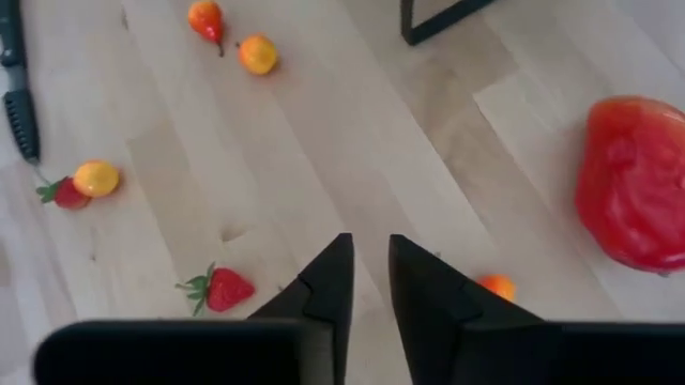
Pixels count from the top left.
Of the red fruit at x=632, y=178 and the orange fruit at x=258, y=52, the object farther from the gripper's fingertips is the orange fruit.
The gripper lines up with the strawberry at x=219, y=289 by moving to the left.
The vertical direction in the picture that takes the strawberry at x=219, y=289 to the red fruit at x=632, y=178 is up.
